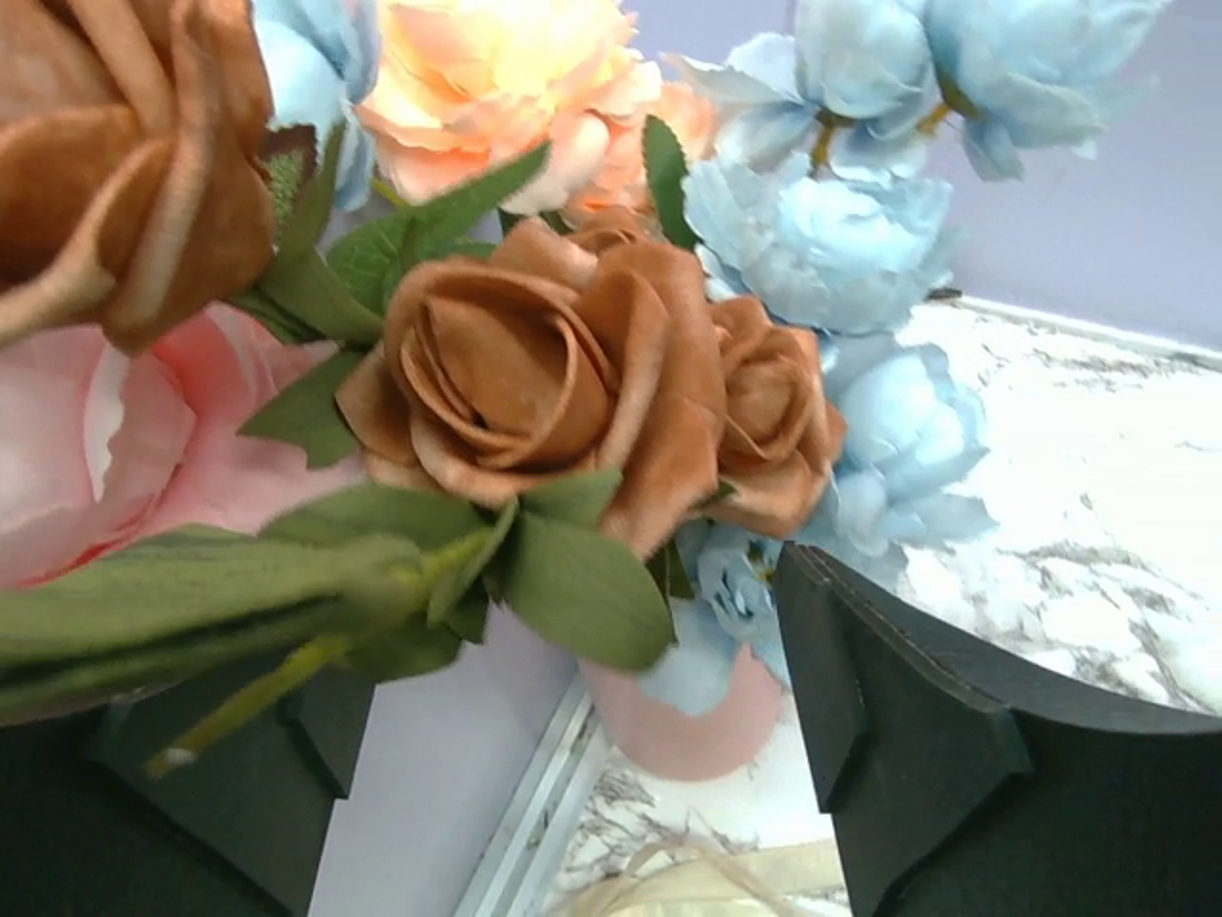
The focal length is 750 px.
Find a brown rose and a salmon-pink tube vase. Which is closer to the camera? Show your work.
Brown rose: pixel (778, 453), depth ≈ 15.0 cm
Salmon-pink tube vase: pixel (669, 744), depth ≈ 43.3 cm
Compare the depths: 15.0 < 43.3
Closer to the camera: brown rose
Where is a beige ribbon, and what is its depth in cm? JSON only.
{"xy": [718, 883], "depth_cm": 45.1}
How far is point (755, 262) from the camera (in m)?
0.18
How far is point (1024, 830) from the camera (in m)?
0.06
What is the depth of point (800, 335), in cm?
15.6
